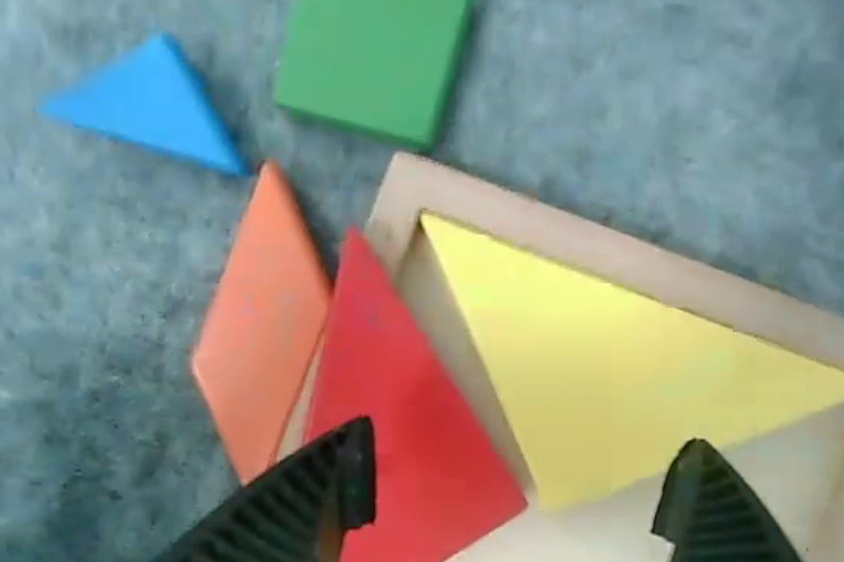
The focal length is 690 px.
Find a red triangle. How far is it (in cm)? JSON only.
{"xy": [393, 425], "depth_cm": 14.8}
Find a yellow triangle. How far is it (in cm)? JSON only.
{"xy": [599, 386], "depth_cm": 14.6}
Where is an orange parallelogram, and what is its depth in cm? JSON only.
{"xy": [265, 325], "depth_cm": 15.3}
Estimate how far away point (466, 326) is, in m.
0.151
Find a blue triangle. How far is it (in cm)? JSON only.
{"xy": [150, 102], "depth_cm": 15.3}
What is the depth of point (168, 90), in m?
0.152
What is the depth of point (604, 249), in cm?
14.5
